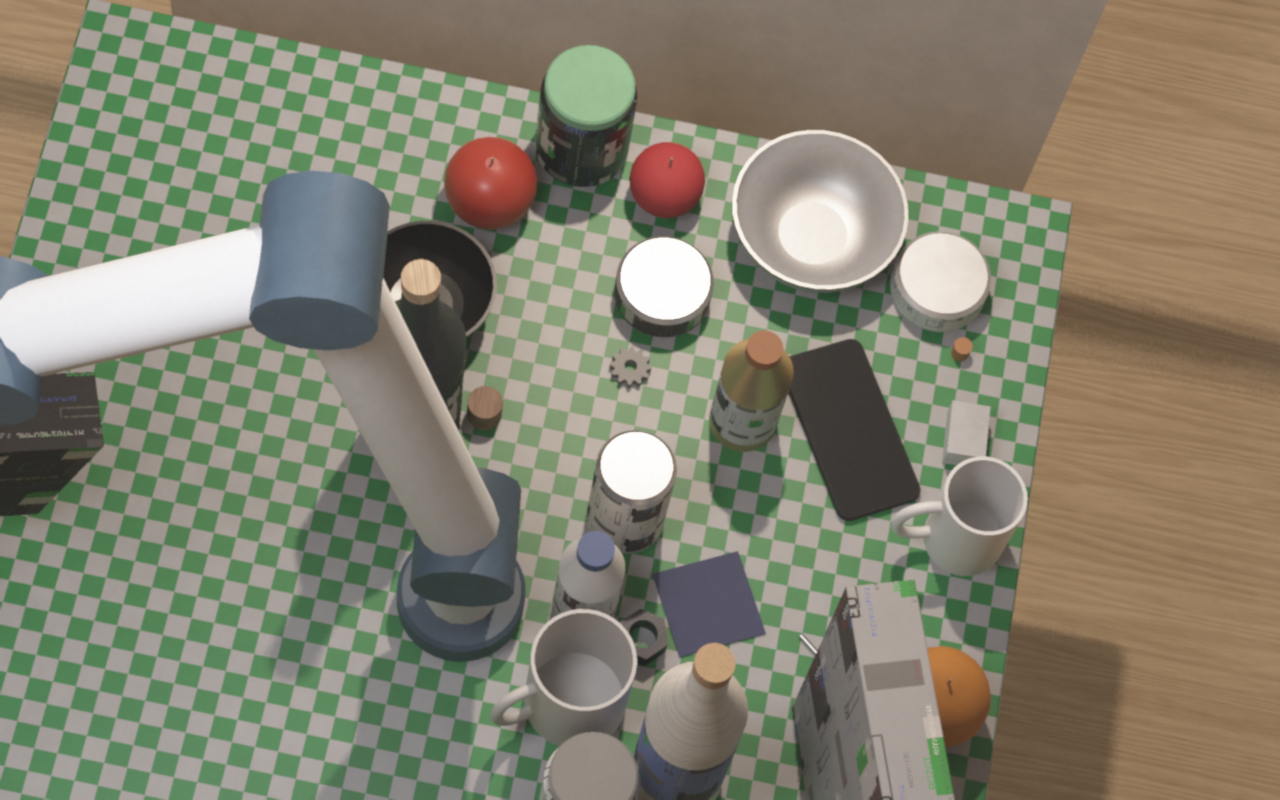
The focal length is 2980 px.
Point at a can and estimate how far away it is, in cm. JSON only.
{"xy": [940, 281], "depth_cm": 260.1}
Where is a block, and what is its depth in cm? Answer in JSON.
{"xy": [965, 432], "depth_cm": 255.8}
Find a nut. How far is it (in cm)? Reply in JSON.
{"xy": [652, 625], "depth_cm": 247.7}
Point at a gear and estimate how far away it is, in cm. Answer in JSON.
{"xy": [627, 374], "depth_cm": 257.1}
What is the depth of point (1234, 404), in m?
3.378
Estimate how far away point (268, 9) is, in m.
3.125
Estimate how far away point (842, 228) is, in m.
2.648
